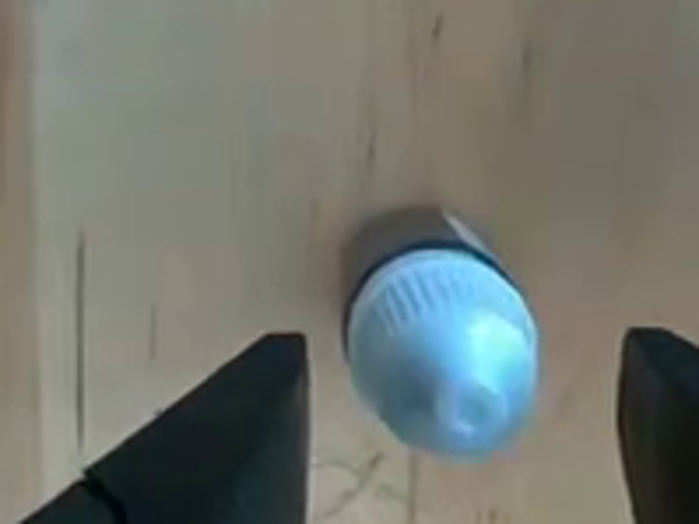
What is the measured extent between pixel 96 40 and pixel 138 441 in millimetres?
65

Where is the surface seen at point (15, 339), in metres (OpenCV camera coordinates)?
(-0.040, 0.009, 0.139)

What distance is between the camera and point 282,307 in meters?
0.139

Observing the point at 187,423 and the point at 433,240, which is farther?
the point at 433,240

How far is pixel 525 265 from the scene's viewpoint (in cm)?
13.9

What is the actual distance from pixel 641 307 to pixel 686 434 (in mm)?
53

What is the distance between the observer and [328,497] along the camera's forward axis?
0.144 metres

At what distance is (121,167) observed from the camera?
13.5 centimetres

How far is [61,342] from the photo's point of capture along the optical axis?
13.9cm

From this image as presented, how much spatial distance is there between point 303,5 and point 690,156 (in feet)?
0.162

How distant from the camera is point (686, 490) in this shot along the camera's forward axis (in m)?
0.089

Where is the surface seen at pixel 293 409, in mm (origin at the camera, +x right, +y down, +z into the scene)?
(-4, 12, 92)

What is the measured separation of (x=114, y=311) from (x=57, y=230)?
0.012 m

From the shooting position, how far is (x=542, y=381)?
0.464 ft

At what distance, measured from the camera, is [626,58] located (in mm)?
134

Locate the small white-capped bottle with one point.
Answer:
(440, 346)
